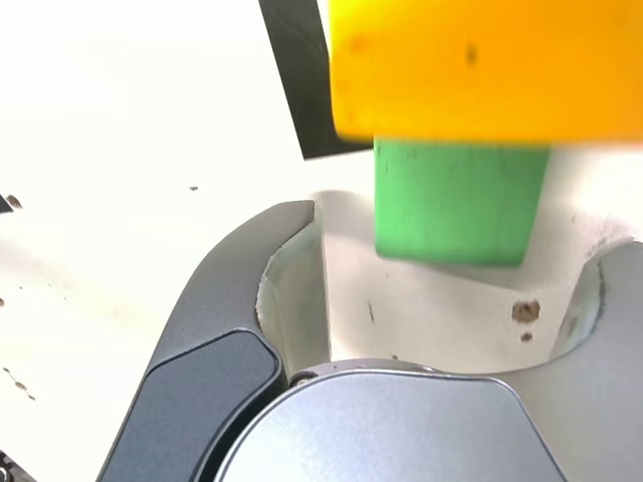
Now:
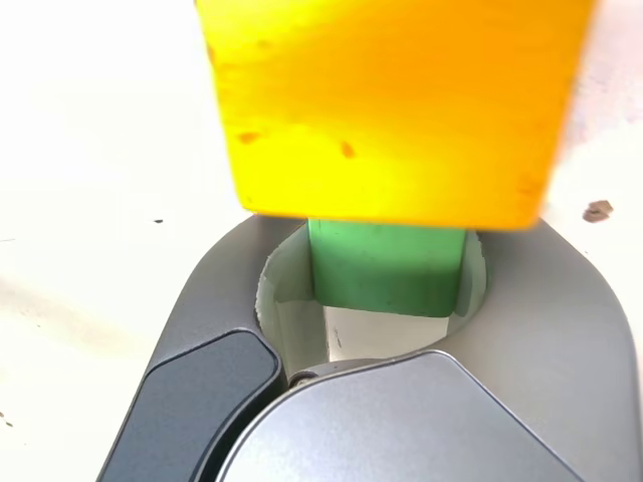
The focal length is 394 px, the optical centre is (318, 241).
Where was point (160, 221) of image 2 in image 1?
[195, 188]
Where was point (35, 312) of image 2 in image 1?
[63, 284]
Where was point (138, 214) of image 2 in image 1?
[173, 181]
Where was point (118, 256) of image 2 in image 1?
[149, 225]
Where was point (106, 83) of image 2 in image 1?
[148, 42]
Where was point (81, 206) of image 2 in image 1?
[115, 172]
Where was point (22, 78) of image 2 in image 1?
[62, 37]
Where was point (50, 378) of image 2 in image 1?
[74, 351]
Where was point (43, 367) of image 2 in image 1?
[68, 340]
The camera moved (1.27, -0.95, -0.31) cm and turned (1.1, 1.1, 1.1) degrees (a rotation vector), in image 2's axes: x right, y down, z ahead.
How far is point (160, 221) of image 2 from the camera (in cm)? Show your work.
In image 1: (195, 188)
Lens distortion: small
Without the rotation = (195, 188) rotated by (-1.1, -1.1, -1.1) degrees = (186, 198)
Parallax in x = 186 - 160 = 26 px
Pixels from centre = 186 - 318 = -132 px
Depth = (focal length · move right - pixels from centre · move ahead) / parallax = (394 · 1.27 - (-132) · (-0.31)) / 26 = (500.38 - 40.92) / 26 = 459.46 / 26 = 17.7 cm
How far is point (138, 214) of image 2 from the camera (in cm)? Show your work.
In image 1: (173, 181)
Lens distortion: small
Without the rotation = (173, 181) rotated by (-1.1, -1.1, -1.1) degrees = (164, 191)
Parallax in x = 164 - 138 = 26 px
Pixels from centre = 164 - 318 = -154 px
Depth = (focal length · move right - pixels from centre · move ahead) / parallax = (394 · 1.27 - (-154) · (-0.31)) / 26 = (500.38 - 47.74) / 26 = 452.64 / 26 = 17.4 cm
